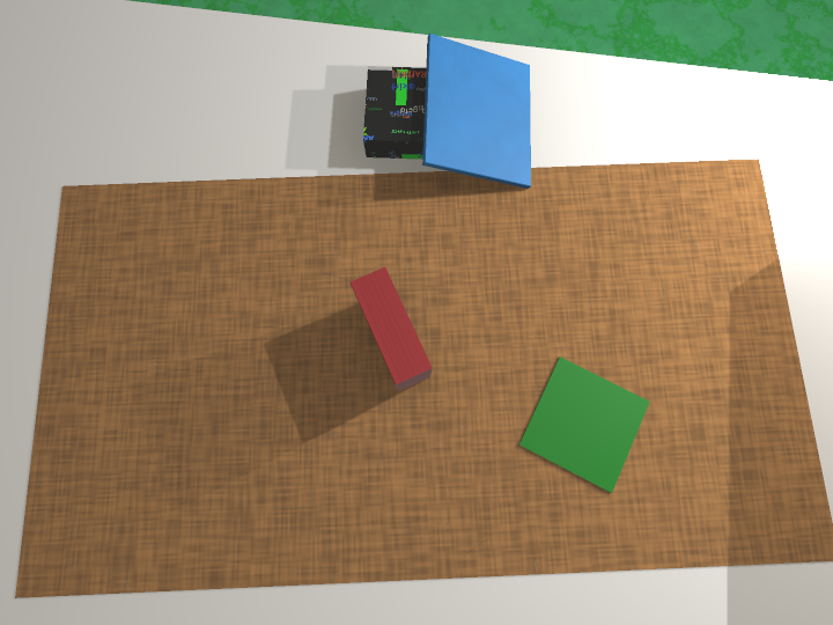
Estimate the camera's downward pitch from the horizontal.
77°.
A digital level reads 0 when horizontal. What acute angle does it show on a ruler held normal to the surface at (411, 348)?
90°.
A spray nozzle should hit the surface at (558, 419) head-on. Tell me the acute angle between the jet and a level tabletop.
90°.
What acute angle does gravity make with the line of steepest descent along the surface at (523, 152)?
69°.
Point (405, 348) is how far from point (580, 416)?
5.9 inches.
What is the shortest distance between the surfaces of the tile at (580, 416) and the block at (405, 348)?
3.2 inches.
